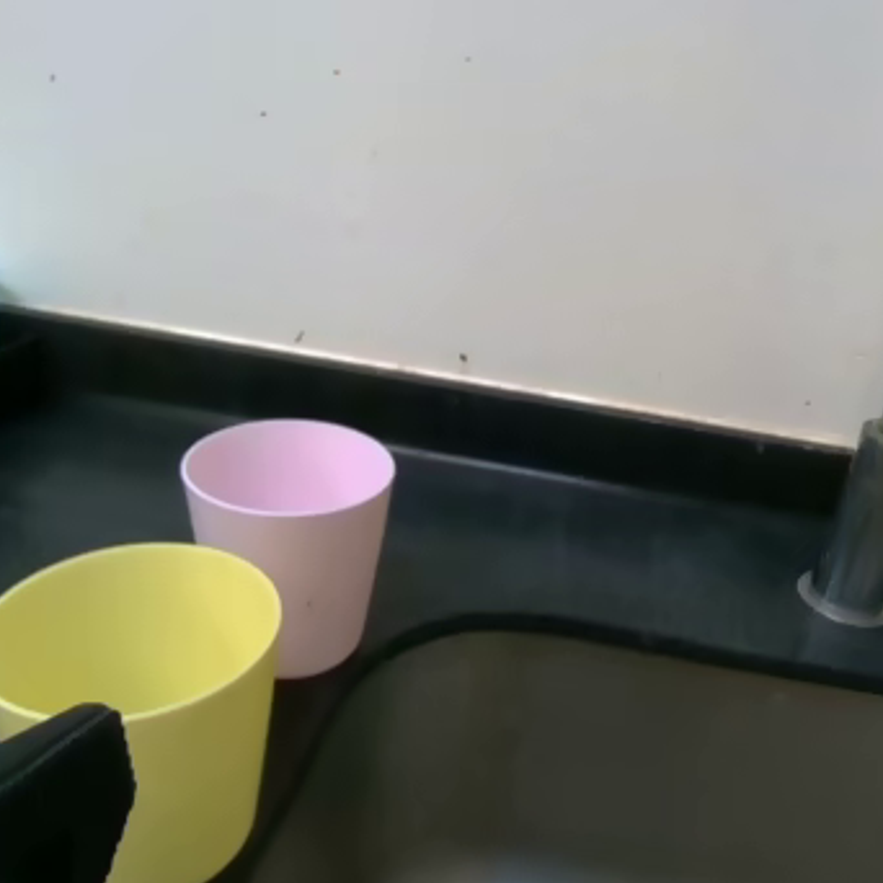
Fill the blank with right or left so the sentence is incorrect for the camera view: 'The gripper is not to the ___ of the pink cup @ [290, 538].'
Right

If the pink cup @ [290, 538] were knocked straight sideways toward the closer of the photo's left and right edges, which edge would it head for, left or right?
Left

